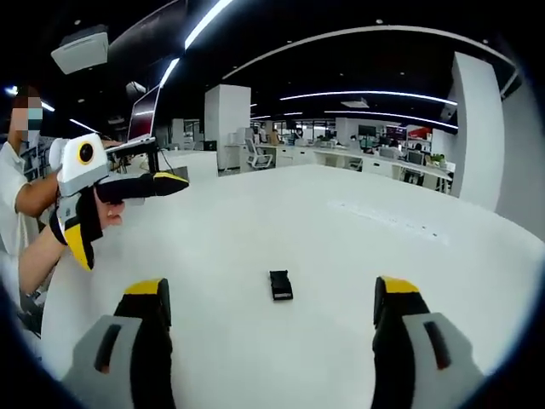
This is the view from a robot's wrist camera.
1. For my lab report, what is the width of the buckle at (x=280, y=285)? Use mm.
21mm
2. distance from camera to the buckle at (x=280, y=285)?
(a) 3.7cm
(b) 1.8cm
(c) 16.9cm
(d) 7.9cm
(c)
